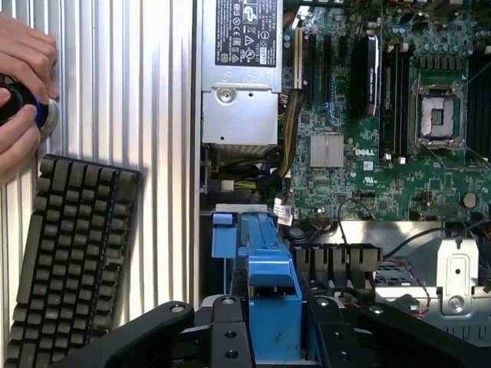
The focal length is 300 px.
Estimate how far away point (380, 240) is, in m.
0.43
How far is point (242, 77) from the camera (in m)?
0.25
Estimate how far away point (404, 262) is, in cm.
41.8
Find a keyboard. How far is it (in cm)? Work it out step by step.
Location: (69, 252)
Opposite edges: (23, 260), (121, 278)
Apparent size = sqrt((121 - 23)^2 + (278 - 260)^2) = 100 px
Physical size ≈ 12.3 cm
Depth = focal length * physical size / apparent size = 300 * 12.3 / 100 = 36.9 cm
